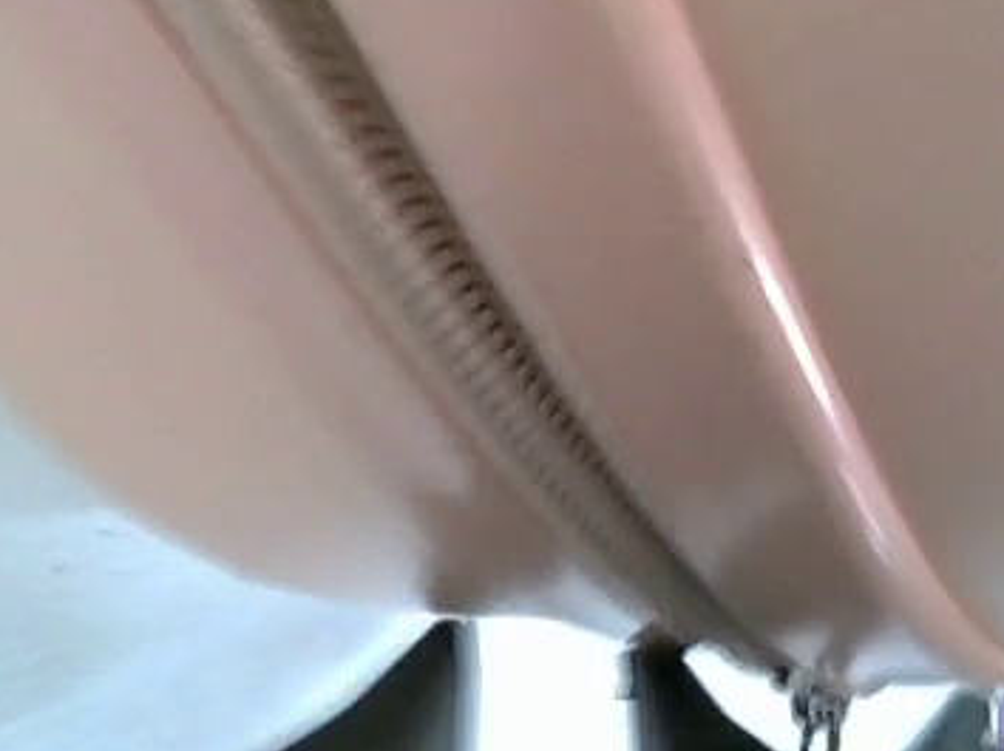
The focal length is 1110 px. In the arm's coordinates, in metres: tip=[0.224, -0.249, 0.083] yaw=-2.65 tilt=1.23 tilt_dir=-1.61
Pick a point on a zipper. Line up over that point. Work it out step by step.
Zipper: pixel (443, 310)
Spot straight below the gripper: (197, 627)
Error right in the image ≈ -0.056 m (measured parallel to the ground, though from here the point appears right of the landing spot)
Error up in the image ≈ 0.028 m
Image right, in the arm's axes = (cos(yaw), sin(yaw)) = (cos(-2.65), sin(-2.65)) = (-0.882, -0.472)
Image up, in the arm's axes = (-sin(yaw), cos(yaw)) = (0.472, -0.882)
Move = error right · image right + error up · image up = -0.056 · (-0.882, -0.472) + 0.028 · (0.472, -0.882) = (0.063, 0.002) m
New position = tip + move = (0.224, -0.249) + (0.063, 0.002) = (0.287, -0.247) m
Length of the move = √(0.063² + 0.002²) = 0.063 m
Already lined up (within 0.02 m)? 0.063 ≥ 0.02, so no
